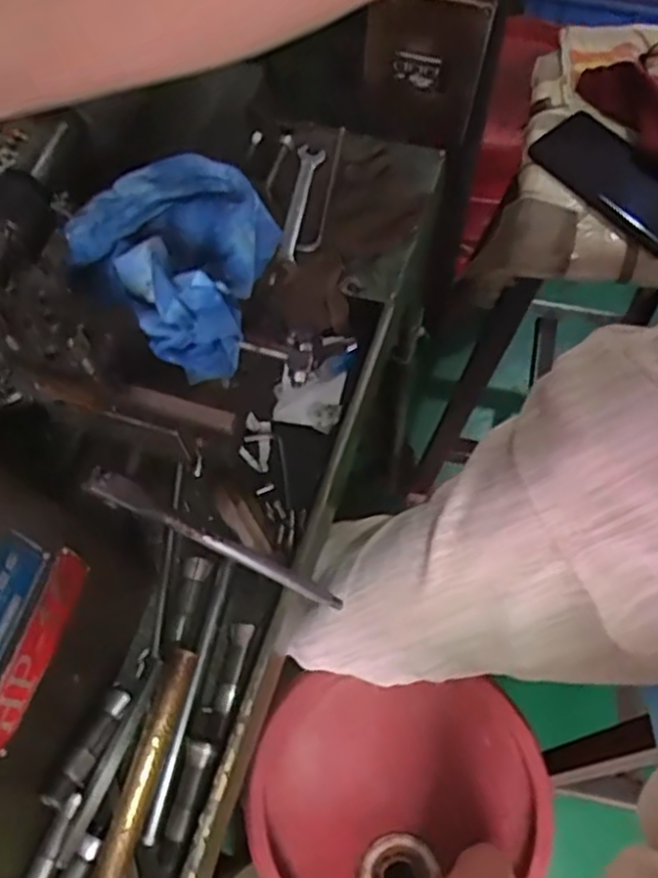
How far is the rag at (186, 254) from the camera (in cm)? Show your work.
Endpoints: (82, 206), (236, 372)
Actual span: about 11.1 cm
Span in pixels = sqrt((236 - 82)^2 + (372 - 206)^2) = 226 px
Focal length: about 710 px
Distance = focal length * actual span / span in pixels = 710 * 11.1 / 226 = 34.9 cm
